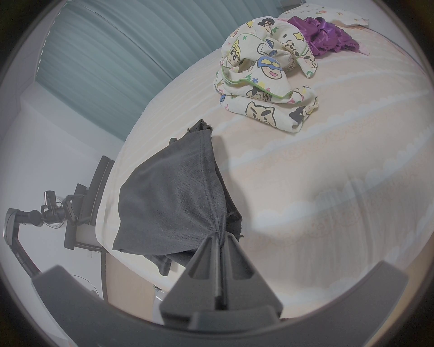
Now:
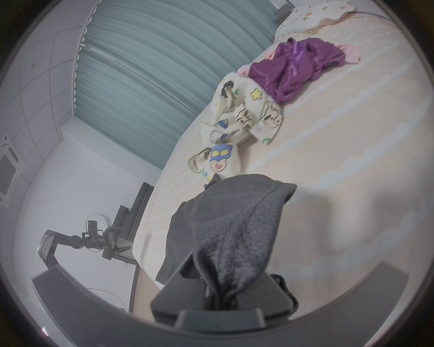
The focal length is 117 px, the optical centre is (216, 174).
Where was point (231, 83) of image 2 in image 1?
[272, 20]
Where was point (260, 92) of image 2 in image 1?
[302, 37]
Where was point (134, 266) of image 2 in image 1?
[100, 253]
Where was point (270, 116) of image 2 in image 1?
[309, 58]
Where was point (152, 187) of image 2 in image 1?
[112, 161]
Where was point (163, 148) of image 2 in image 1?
[128, 116]
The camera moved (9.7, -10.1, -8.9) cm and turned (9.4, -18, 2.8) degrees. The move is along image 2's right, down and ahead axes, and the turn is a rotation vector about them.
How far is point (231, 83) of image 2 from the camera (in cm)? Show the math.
Same point in image 1: (272, 20)
Lens distortion: too large to triangulate
Estimated depth ≈ 19.9 cm
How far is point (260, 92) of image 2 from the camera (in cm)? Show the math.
Same point in image 1: (302, 37)
Lens distortion: too large to triangulate
Estimated depth ≈ 17.4 cm
